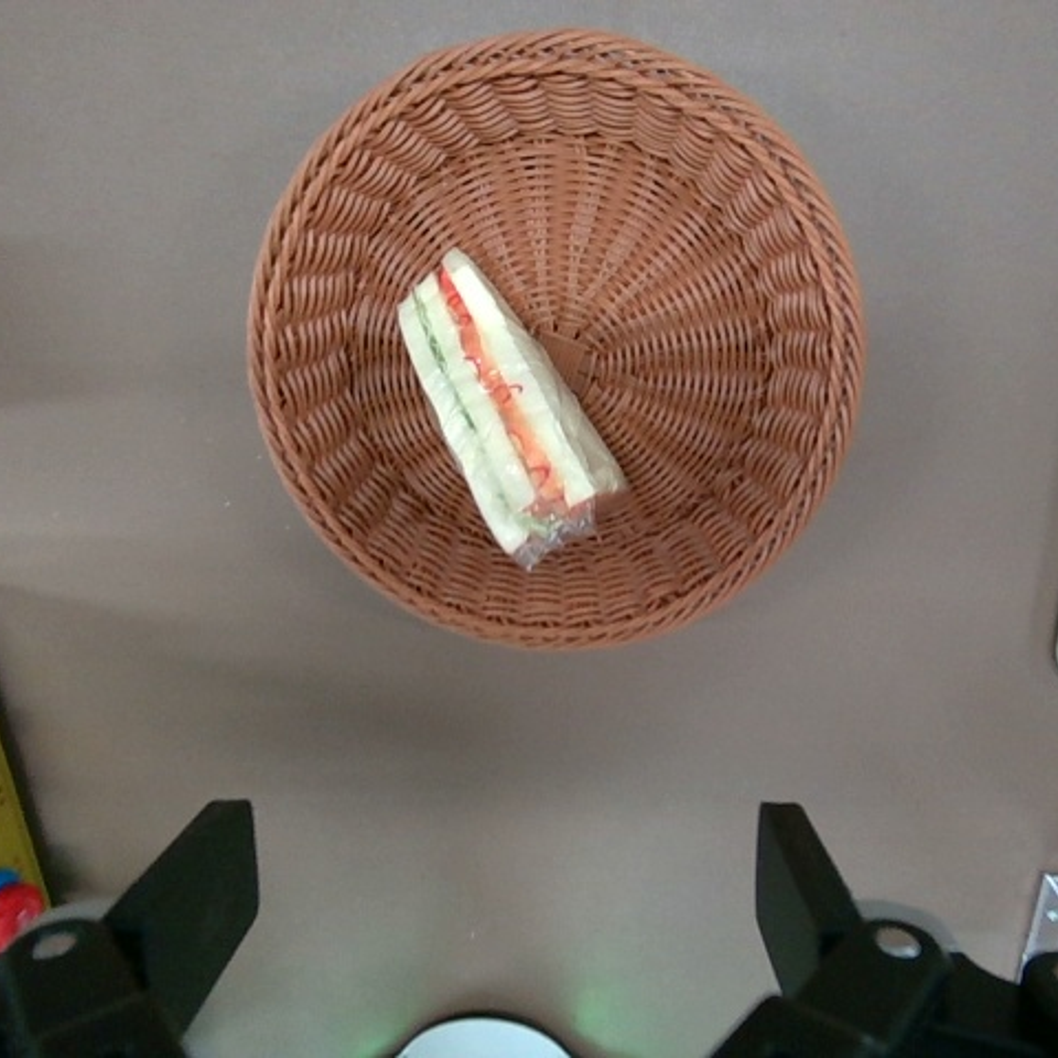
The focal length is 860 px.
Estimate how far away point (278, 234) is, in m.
0.384
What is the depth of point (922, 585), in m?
0.502
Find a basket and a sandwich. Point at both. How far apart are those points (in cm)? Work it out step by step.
Basket: at (726, 265), depth ≈ 42.3 cm
Sandwich: at (508, 430), depth ≈ 36.9 cm
Difference in the image plane ≈ 13.7 cm
Depth difference = 42.3 - 36.9 = 5.4 cm
Straight-line distance = √(difference in the image plane² + depth difference²) = √(13.7² + 5.4²) = 14.7 cm
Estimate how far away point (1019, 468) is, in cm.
47.3
